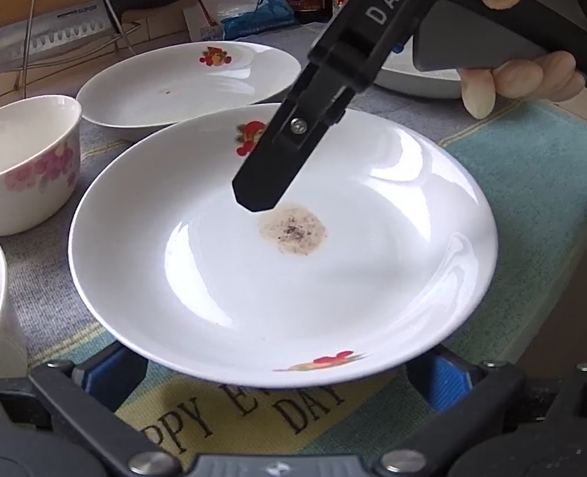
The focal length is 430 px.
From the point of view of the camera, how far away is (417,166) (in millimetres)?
198

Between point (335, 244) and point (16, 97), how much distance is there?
44.9 cm

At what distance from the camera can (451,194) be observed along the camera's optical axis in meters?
0.179

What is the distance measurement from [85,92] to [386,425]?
32.4cm

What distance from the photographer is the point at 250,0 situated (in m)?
0.487

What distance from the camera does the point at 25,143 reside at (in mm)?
258

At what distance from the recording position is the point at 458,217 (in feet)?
0.564

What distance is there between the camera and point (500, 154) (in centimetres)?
29.6

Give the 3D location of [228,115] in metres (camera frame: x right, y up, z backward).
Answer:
(-0.036, 0.068, -0.230)

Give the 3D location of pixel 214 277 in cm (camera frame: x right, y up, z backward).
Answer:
(-3.4, -1.7, -18.2)

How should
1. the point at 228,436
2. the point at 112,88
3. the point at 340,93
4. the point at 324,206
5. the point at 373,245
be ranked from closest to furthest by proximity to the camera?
the point at 340,93
the point at 228,436
the point at 373,245
the point at 324,206
the point at 112,88

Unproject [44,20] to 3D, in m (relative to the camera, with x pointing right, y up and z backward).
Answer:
(-0.260, 0.230, -0.356)

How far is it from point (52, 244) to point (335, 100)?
0.187m

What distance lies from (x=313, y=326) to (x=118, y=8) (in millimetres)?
428

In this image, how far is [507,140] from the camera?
312mm

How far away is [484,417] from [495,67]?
16.1 cm

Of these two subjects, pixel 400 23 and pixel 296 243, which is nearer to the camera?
pixel 400 23

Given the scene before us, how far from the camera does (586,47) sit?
0.155 meters

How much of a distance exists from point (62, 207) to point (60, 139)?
58mm

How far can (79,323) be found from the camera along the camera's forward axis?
0.603 feet

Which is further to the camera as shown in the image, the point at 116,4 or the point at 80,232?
the point at 116,4

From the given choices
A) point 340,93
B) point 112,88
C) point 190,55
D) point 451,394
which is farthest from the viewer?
point 190,55

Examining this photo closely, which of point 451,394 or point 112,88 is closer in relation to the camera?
point 451,394
